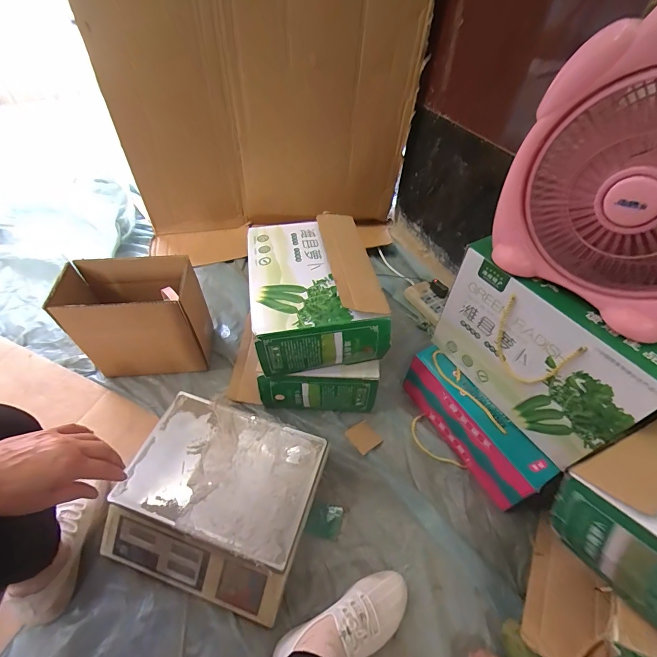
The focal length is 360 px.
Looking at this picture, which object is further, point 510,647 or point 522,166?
point 510,647

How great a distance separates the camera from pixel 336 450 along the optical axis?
0.779 m

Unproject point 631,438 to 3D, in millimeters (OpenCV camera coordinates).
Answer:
(429, 155, 509)

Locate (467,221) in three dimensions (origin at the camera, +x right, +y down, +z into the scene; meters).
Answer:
(0.404, -0.312, 1.044)

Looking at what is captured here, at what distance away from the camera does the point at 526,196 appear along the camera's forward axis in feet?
1.757

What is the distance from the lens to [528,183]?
526 millimetres

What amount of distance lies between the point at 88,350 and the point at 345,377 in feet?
1.964

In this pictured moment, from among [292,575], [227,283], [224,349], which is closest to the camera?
[292,575]

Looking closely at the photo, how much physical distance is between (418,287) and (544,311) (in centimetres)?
56.3

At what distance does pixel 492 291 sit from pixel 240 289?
2.338ft

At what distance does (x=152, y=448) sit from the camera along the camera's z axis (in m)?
0.687

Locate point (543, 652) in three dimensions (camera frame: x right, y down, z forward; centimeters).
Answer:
(31.7, 47.8, 52.9)

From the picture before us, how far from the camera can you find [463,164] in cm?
95.3

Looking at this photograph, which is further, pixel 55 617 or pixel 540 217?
pixel 55 617

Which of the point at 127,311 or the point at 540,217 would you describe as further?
the point at 127,311

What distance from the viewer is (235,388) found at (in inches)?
37.11

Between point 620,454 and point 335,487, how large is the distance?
48.7 centimetres

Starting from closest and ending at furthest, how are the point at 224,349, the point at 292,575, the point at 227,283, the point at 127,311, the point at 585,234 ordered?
the point at 585,234
the point at 292,575
the point at 127,311
the point at 224,349
the point at 227,283

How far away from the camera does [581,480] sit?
464mm

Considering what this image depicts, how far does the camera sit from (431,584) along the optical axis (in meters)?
0.651

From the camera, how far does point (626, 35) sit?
0.397 metres

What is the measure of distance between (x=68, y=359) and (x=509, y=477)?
1.067m

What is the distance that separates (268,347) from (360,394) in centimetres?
25.0
